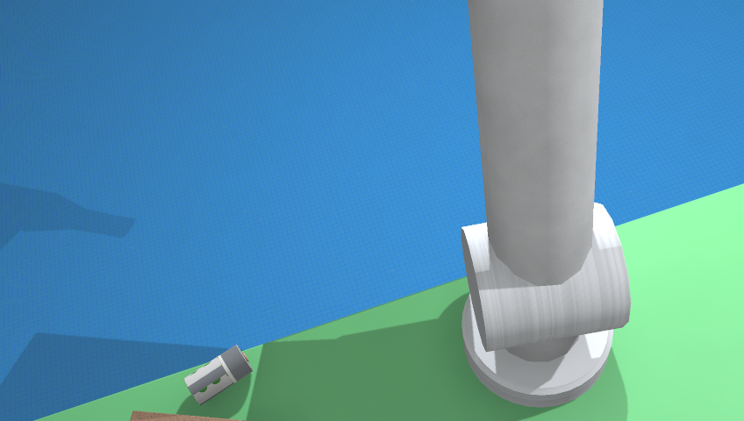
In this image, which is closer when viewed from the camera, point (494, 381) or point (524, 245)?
point (524, 245)

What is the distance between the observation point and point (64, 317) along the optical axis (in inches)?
56.84

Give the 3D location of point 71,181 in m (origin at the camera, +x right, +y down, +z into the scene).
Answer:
(-0.642, -0.063, 1.631)

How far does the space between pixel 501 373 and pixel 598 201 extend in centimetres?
92.3

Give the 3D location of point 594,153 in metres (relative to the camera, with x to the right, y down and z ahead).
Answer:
(0.127, -0.032, 0.436)

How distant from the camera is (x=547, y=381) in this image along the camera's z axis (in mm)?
564

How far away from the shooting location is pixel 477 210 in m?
1.45

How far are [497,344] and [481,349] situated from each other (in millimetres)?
79

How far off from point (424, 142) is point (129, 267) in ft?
2.08

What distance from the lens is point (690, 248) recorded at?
64.6cm

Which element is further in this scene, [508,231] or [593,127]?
[508,231]

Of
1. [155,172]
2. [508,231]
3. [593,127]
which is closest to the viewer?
[593,127]

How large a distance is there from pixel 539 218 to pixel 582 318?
0.09 meters

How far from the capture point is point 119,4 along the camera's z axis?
193.5cm

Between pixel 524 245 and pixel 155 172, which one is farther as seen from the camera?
pixel 155 172

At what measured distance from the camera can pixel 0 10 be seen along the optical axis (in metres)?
1.99

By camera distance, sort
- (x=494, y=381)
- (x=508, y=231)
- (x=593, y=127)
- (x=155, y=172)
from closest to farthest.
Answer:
(x=593, y=127) < (x=508, y=231) < (x=494, y=381) < (x=155, y=172)

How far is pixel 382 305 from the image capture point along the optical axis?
25.84 inches

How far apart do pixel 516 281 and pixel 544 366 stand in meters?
0.11

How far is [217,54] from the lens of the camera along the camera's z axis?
5.855 ft

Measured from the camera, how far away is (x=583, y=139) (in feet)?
1.36

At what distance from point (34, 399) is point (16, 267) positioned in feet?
0.98

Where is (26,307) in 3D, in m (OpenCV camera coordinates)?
(-0.664, 0.187, 1.469)
